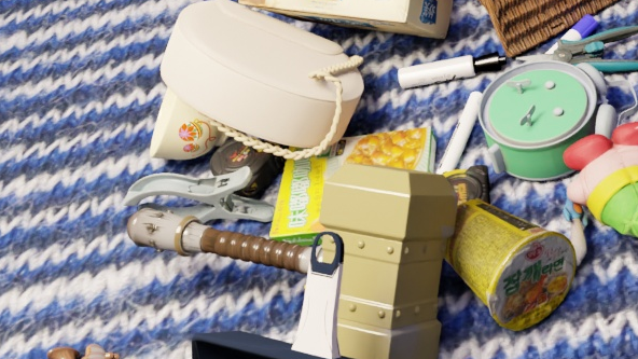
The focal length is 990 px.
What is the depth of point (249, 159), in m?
1.092
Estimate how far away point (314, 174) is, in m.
1.047
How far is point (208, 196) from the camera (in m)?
1.071
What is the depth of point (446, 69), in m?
1.133
